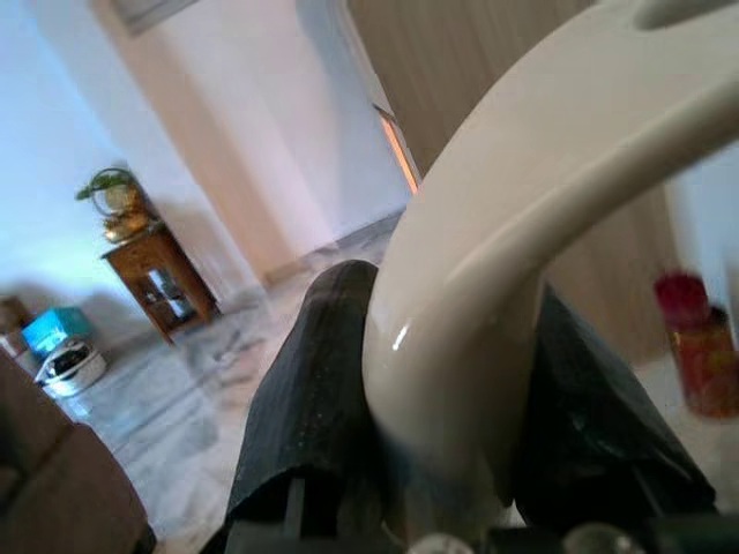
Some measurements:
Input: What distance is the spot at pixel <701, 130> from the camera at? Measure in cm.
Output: around 6 cm
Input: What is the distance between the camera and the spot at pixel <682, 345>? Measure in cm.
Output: around 85 cm
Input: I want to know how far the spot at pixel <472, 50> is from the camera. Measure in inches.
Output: around 32 in
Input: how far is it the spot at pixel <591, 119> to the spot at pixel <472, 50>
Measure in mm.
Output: around 837 mm
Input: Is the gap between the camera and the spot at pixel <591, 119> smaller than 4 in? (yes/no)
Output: yes
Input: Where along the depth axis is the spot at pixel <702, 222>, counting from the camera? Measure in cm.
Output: around 84 cm
